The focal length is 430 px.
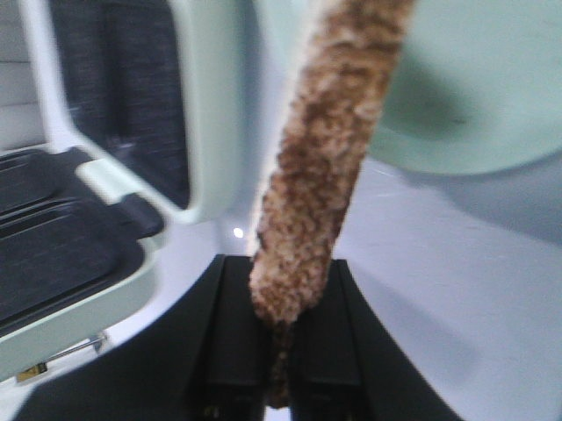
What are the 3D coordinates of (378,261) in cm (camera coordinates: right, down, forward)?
(5.5, 4.0, 24.5)

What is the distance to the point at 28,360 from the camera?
0.230m

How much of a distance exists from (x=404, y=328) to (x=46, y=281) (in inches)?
8.01

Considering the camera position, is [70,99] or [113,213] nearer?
[113,213]

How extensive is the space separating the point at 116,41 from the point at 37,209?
136 mm

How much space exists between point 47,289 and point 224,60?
160 millimetres

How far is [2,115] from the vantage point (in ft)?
4.110

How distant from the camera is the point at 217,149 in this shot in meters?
0.256

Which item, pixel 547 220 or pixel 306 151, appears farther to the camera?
pixel 547 220

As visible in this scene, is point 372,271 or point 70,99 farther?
point 70,99

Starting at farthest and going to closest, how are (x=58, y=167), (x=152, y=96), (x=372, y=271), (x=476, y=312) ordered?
(x=58, y=167) > (x=152, y=96) > (x=372, y=271) > (x=476, y=312)

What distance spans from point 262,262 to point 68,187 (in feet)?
1.011

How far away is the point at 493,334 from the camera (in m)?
0.201

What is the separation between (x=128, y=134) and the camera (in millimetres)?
338

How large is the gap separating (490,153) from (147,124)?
22.7 centimetres

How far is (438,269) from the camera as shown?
216 millimetres

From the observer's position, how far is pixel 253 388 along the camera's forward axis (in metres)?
0.074

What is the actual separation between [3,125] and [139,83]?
1.181 m

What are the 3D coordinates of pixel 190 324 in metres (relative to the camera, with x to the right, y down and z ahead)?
(-0.017, 0.025, 0.082)

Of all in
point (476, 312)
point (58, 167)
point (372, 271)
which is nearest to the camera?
point (476, 312)

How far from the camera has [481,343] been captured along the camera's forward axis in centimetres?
20.7

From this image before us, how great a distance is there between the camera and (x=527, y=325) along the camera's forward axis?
0.188 meters

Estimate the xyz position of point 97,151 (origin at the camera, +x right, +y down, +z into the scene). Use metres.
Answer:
(-0.169, -0.036, 0.396)
